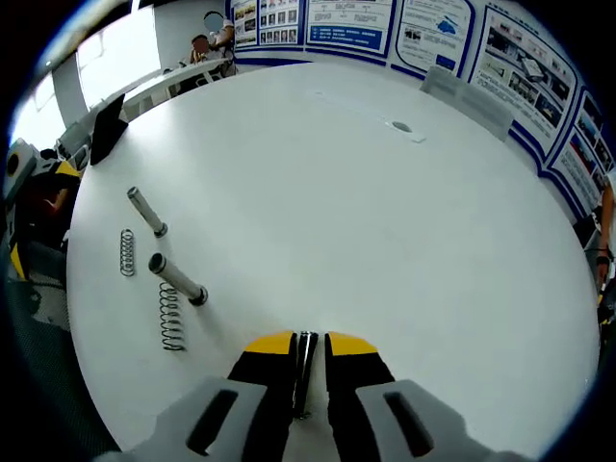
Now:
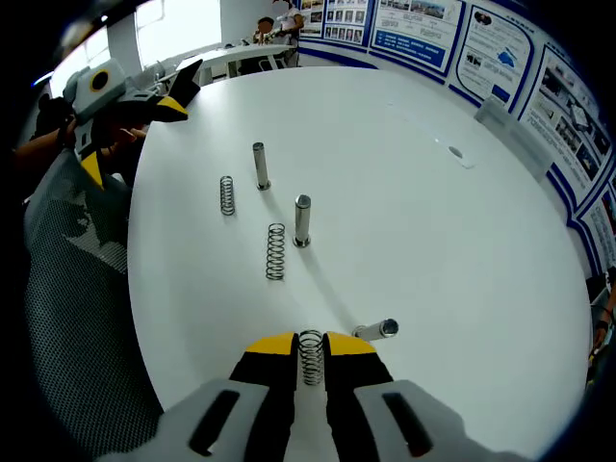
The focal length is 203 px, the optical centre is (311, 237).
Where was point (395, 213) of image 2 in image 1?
[321, 227]
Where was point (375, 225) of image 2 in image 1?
[294, 253]
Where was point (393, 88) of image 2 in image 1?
[325, 77]
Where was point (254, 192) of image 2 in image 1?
[154, 240]
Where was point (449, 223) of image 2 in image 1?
[403, 221]
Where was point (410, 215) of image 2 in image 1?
[345, 224]
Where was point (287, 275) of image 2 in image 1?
[191, 342]
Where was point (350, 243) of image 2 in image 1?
[260, 288]
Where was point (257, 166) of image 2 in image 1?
[143, 212]
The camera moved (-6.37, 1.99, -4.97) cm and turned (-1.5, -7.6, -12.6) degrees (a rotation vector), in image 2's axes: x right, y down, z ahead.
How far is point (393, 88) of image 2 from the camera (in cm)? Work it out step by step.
Match in image 1: (325, 77)
Lens distortion: too large to triangulate
Estimated depth ~ 53.9 cm
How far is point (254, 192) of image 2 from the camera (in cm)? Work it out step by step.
Match in image 1: (154, 240)
Lens distortion: too large to triangulate
Estimated depth ~ 22.4 cm
